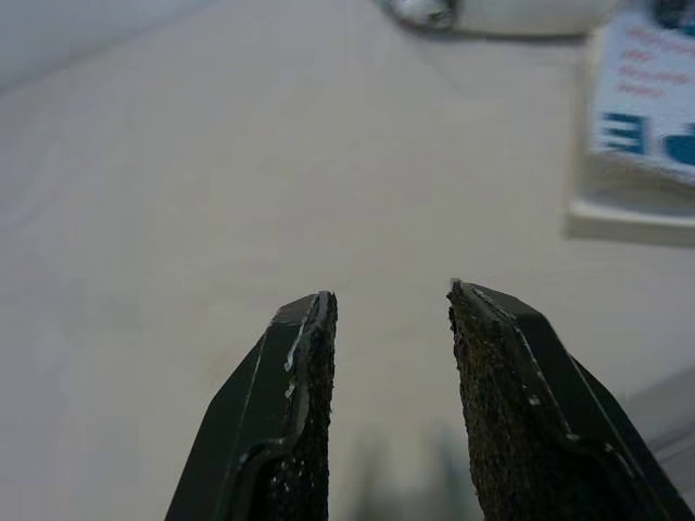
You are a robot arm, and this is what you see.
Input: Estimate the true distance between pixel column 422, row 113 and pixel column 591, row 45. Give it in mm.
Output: 137
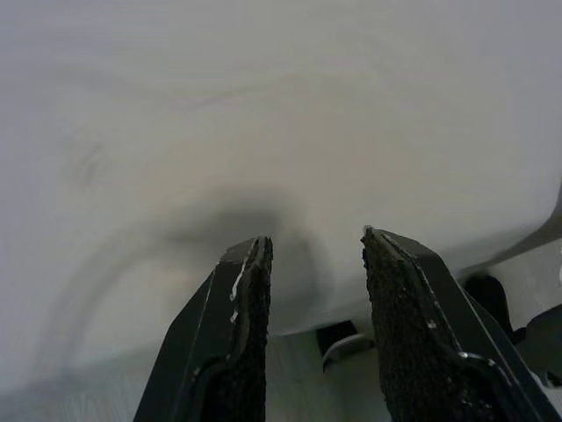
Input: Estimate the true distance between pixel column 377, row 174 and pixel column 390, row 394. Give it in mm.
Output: 120
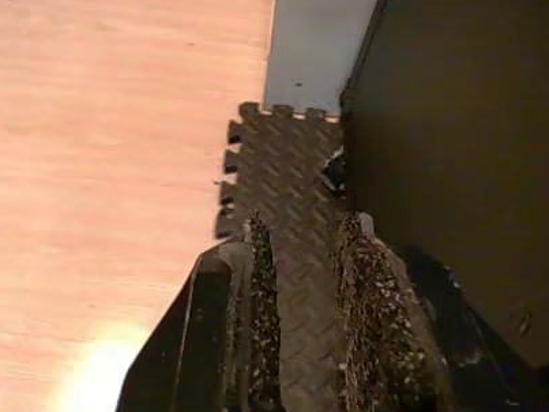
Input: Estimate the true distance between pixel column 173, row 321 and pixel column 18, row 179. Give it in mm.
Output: 832
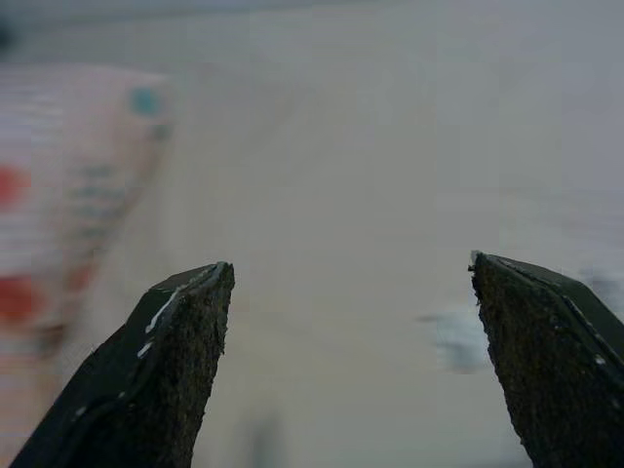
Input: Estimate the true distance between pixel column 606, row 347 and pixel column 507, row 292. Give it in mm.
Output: 27
